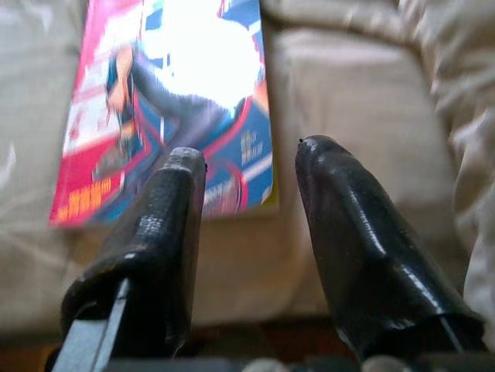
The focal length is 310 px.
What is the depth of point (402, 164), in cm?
18.5
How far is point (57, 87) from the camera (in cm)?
23.2
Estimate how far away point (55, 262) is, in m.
0.198
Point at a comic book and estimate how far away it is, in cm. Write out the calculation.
Pixel: (171, 77)
Endpoints: (69, 113), (267, 113)
Apparent size = 267 − 69 = 198 px
True size ≈ 14.3 cm
Depth = focal length × true size ÷ apparent size = 310 × 14.3 ÷ 198 = 22.4 cm
